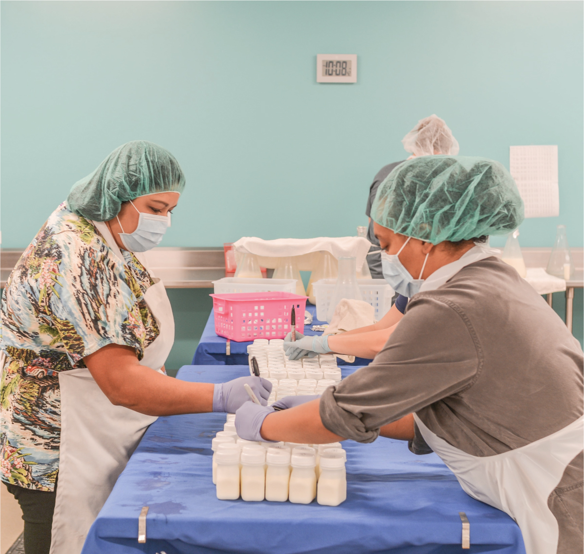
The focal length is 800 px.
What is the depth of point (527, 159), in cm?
369.5
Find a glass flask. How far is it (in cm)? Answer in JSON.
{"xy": [345, 284], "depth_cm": 267.2}
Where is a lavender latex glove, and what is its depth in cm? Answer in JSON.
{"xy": [238, 394], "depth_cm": 182.9}
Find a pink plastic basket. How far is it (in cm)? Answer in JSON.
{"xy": [257, 315], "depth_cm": 250.4}
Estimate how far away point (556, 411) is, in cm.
156.5
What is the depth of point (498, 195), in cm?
164.5
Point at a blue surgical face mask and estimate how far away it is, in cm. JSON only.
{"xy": [401, 273], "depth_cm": 177.2}
